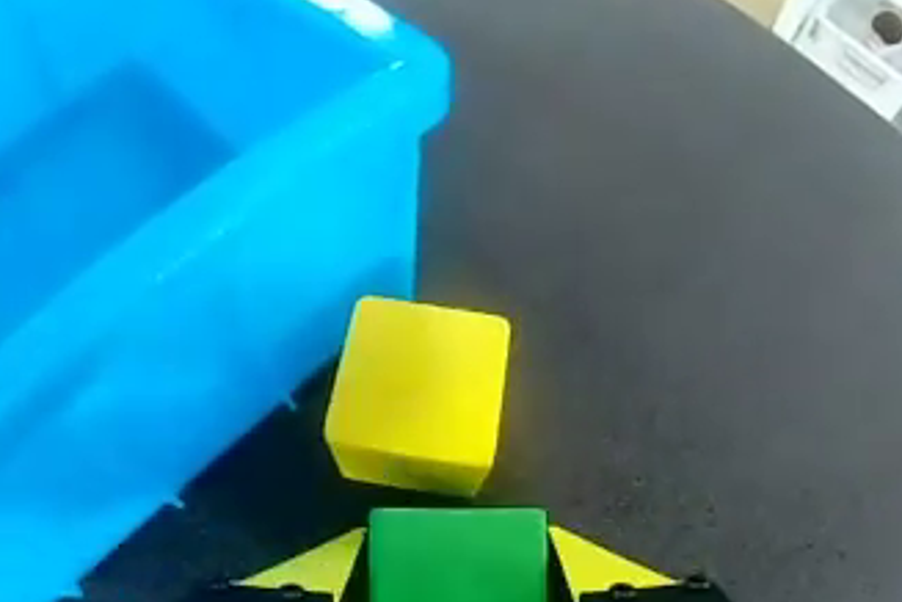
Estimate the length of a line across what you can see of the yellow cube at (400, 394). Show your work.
True size ≈ 2.9 cm
Edge pixels: (336, 384), (502, 410)
Apparent size = sqrt((502 - 336)^2 + (410 - 384)^2) = 168 px
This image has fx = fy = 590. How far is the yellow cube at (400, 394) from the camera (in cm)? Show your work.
Distance = focal length * true size / apparent size = 590 * 2.9 / 168 = 10.2 cm
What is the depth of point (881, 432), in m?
0.129
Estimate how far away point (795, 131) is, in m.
0.179
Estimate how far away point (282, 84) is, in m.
0.104
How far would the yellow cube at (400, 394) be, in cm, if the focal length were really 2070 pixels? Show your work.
Distance = focal length * true size / apparent size = 2070 * 2.9 / 168 = 35.7 cm
